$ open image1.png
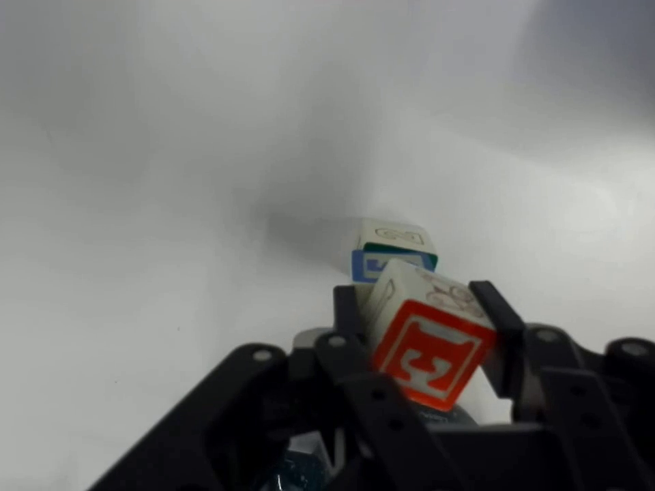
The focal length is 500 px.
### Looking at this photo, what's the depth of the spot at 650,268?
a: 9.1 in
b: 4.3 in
a: 9.1 in

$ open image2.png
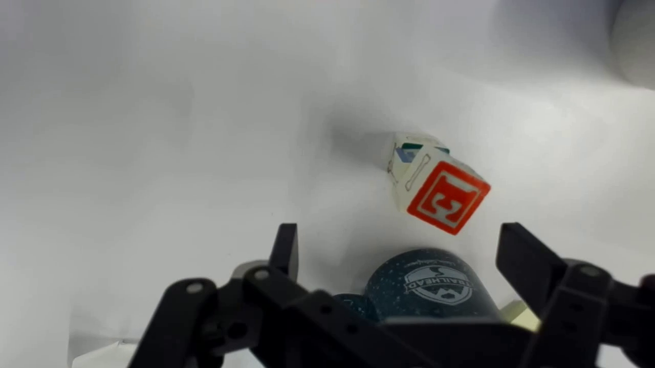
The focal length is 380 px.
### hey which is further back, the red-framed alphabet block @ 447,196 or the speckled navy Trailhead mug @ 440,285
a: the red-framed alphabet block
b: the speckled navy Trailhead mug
b: the speckled navy Trailhead mug

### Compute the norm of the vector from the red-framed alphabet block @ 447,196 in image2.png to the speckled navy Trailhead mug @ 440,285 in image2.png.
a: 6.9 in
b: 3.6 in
b: 3.6 in

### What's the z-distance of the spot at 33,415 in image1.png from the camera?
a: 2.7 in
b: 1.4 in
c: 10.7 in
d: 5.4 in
c: 10.7 in

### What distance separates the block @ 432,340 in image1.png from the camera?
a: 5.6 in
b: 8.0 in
a: 5.6 in

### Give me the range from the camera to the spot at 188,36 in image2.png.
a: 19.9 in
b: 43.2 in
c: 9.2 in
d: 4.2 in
c: 9.2 in

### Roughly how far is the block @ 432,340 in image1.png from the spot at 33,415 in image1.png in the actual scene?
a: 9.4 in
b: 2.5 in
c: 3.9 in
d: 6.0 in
a: 9.4 in

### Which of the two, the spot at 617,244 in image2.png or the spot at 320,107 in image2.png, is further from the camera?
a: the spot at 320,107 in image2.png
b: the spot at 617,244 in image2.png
b: the spot at 617,244 in image2.png

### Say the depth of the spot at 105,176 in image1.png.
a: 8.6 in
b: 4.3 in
a: 8.6 in

